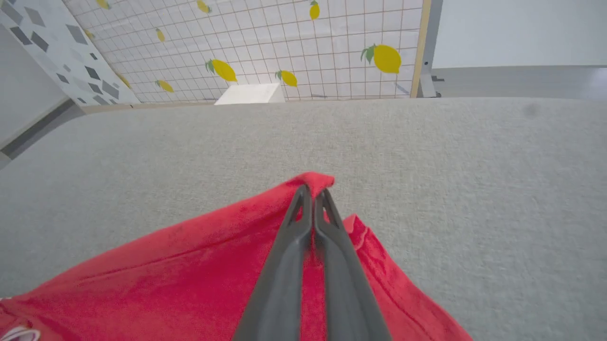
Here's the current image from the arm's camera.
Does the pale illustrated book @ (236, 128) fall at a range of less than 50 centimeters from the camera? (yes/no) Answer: not in this picture
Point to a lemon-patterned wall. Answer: (284, 42)
